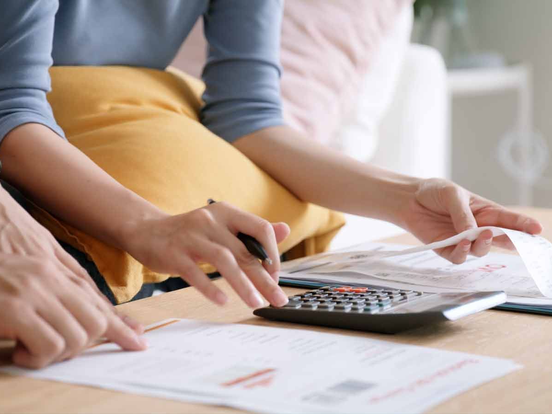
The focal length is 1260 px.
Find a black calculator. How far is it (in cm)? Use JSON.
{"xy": [379, 308], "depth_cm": 81.8}
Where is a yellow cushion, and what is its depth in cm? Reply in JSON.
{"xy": [149, 156], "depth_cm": 104.3}
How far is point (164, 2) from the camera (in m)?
1.223
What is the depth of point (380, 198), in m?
1.117
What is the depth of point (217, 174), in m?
1.086
